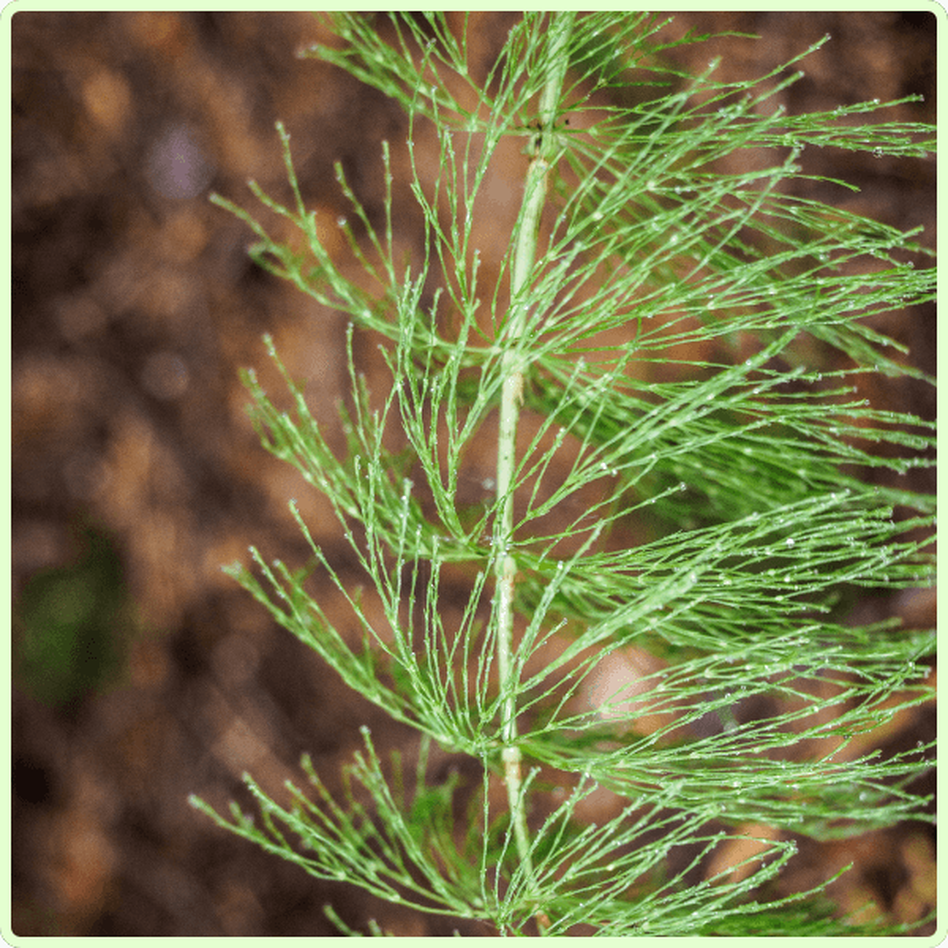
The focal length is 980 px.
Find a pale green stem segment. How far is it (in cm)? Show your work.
Location: (514, 411)
Edges: (539, 923), (552, 19)
Apparent size = √((552 - 539)² + (923 - 19)²) = 904 px
Real size ≈ 12.2 cm
Distance = focal length × real size / apparent size = 980 × 12.2 / 904 = 13.2 cm
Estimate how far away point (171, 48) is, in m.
0.18
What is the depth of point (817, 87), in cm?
17.8
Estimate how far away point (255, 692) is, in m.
0.19
